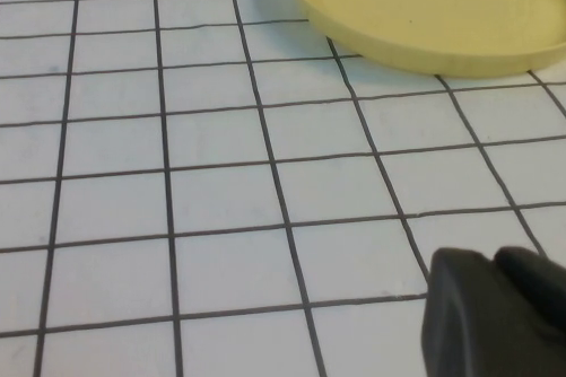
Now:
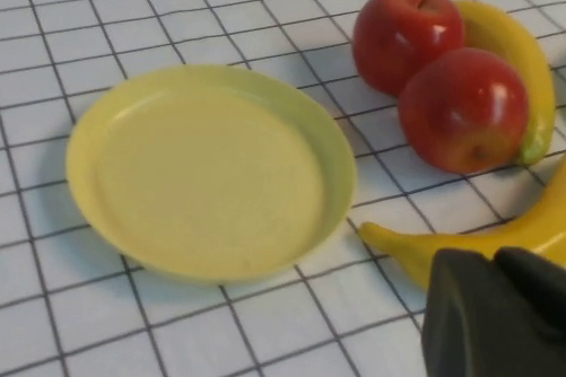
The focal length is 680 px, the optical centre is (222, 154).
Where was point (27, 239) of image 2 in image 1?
[236, 23]
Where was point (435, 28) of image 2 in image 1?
out of view
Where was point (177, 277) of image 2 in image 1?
[393, 52]
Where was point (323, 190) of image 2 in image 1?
out of view
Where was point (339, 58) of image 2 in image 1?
out of view
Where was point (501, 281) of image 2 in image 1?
on the gripper
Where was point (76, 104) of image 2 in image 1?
out of view
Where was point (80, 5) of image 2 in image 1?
out of view
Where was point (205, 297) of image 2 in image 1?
[421, 84]
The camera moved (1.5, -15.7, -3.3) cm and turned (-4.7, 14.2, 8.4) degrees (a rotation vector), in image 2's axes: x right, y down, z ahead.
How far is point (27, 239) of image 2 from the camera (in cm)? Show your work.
Match in image 1: (236, 23)
Lens distortion: small
Corrected for the turn = (236, 23) rotated by (4.7, -14.2, -8.4) degrees = (39, -29)
Parallax in y = -29 − 239 = -268 px
Pixels from centre = -29 − 154 = -183 px
Depth = (focal length × move down − pixels from centre × move ahead) ÷ parallax = (680 × (-15.7) − (-183) × (-3.3)) ÷ (-268) = (-10676 − 603.9) ÷ (-268) = -11279.9 ÷ (-268) = 42.1 cm
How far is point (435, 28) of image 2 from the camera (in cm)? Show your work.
Match in image 1: out of view, so can't triangulate
Depth by eye ≈ 47.2 cm
